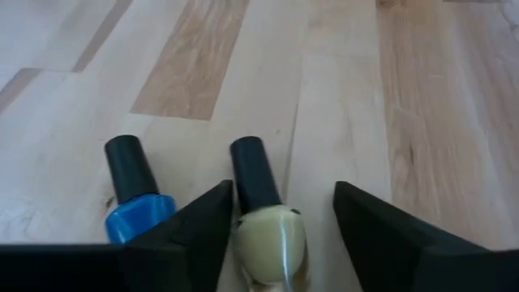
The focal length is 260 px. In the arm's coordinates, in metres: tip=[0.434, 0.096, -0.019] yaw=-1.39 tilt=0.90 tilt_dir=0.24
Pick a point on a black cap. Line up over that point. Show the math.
Black cap: at (256, 174)
Where the gripper would land: (285, 191)
Gap right in the image ≈ -0.010 m
Gap up in the image ≈ 0.001 m
Image right, in the arm's axes = (cos(yaw), sin(yaw)) = (cos(-1.39), sin(-1.39)) = (0.180, -0.984)
Image up, in the arm's axes = (-sin(yaw), cos(yaw)) = (0.984, 0.180)
Move = gap right × image right + gap up × image up = -0.010 × (0.180, -0.984) + 0.001 × (0.984, 0.180) = (-0.001, 0.010) m
Target = tip + move = (0.434, 0.096) + (-0.001, 0.010) = (0.433, 0.106) m
Length of the move = √((-0.001)² + 0.010²) = 0.010 m
Lined up before the move (within 0.02 m)? 0.010 < 0.02, so yes
